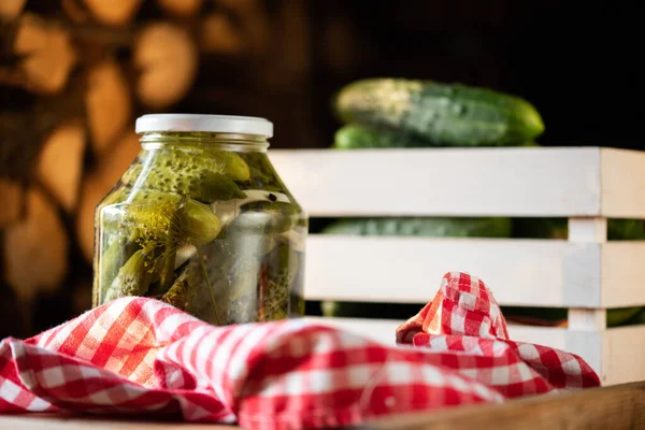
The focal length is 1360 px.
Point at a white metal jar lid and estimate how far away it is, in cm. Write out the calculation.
Location: (204, 124)
Edge pixels: (137, 122), (272, 126)
Span in the image = √((272 − 137)² + (126 − 122)²) = 135 px
Physical span ≈ 7.8 cm
Distance from the camera = focal length × physical span ÷ span in the image = 1360 × 7.8 ÷ 135 = 78.6 cm
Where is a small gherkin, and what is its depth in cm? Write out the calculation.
Location: (191, 174)
Edge pixels: (124, 174), (249, 174)
Span in the image = 249 − 124 = 125 px
Physical span ≈ 7.2 cm
Distance from the camera = focal length × physical span ÷ span in the image = 1360 × 7.2 ÷ 125 = 78.3 cm
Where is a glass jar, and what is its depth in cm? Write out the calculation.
Location: (203, 224)
Edge pixels: (137, 120), (294, 316)
Span in the image = √((294 − 137)² + (316 − 120)²) = 251 px
Physical span ≈ 14.2 cm
Distance from the camera = focal length × physical span ÷ span in the image = 1360 × 14.2 ÷ 251 = 76.9 cm
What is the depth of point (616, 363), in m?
1.170
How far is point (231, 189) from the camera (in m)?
0.769
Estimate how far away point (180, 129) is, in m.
0.779
